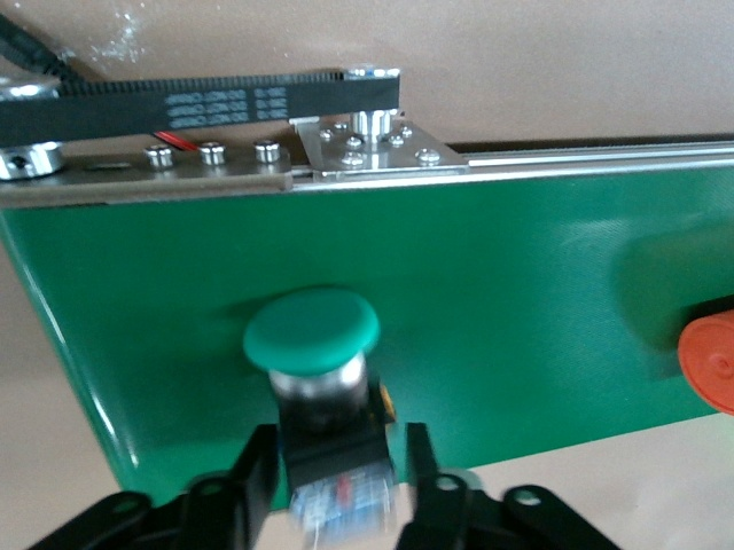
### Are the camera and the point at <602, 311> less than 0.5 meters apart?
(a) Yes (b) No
a

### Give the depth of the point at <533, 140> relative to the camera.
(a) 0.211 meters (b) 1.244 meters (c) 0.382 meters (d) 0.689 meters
a

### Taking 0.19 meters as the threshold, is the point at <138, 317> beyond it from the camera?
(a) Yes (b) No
b

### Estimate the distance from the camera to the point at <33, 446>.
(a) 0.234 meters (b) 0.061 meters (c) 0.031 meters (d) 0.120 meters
a

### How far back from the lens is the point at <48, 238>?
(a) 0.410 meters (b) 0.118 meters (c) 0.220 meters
b

